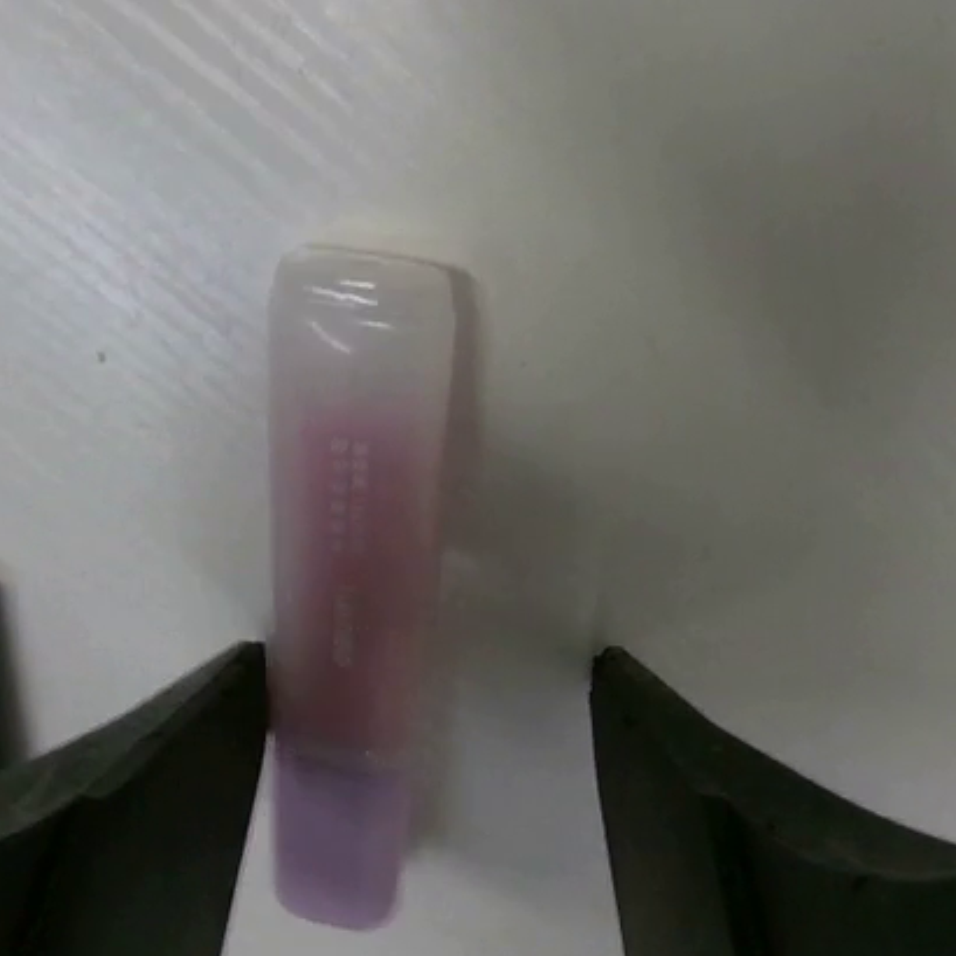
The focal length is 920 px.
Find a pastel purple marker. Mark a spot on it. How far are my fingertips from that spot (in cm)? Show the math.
Where the fingertips would meet: at (427, 666), depth ≈ 14.9 cm
Pastel purple marker: at (362, 322), depth ≈ 11.4 cm
Forward = object depth - fingertip depth = 11.4 - 14.9 = -3.5 cm
Right of the fingertips ≈ -0.7 cm
Down from the fingertips ≈ -4.7 cm
Distance = sqrt(forward^2 + right^2 + down^2) = sqrt((-3.5)^2 + (-0.7)^2 + (-4.7)^2) = 5.9 cm
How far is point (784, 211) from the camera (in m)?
0.108
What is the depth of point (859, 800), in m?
0.159
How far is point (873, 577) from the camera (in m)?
0.134
